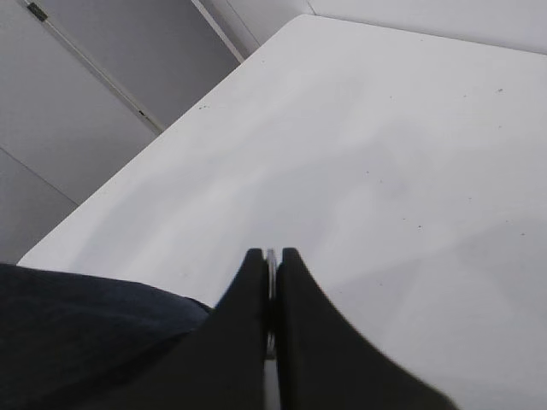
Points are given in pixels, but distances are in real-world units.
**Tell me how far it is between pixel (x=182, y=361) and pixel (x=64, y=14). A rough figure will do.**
1.36 m.

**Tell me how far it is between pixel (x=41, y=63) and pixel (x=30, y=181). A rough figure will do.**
0.35 m.

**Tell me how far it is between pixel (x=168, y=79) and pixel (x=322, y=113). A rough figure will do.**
1.04 m.

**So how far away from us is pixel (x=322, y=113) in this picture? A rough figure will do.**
0.43 m.

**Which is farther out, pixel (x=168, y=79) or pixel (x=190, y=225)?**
Pixel (x=168, y=79).

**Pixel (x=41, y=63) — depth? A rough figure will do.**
1.19 m.

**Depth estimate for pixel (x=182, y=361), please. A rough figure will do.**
0.07 m.

